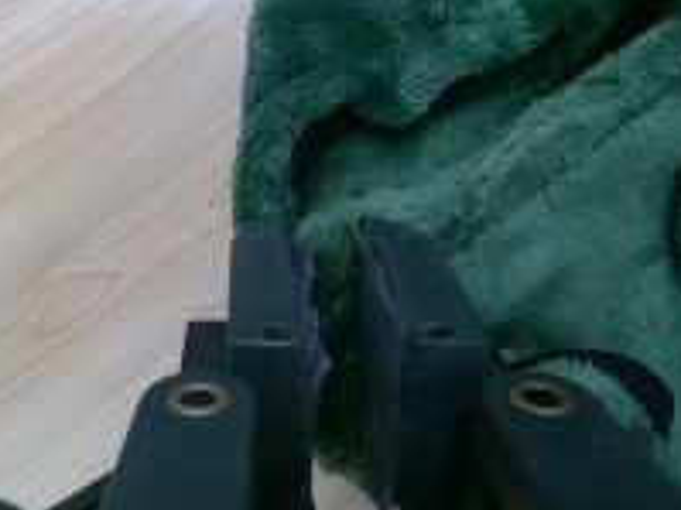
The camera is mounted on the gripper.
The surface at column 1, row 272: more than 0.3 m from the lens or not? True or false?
false
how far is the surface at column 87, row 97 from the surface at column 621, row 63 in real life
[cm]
19.8
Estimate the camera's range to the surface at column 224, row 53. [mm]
273
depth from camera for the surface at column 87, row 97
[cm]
26.2
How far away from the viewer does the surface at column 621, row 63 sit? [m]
0.120
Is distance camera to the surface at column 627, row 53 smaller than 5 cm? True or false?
false
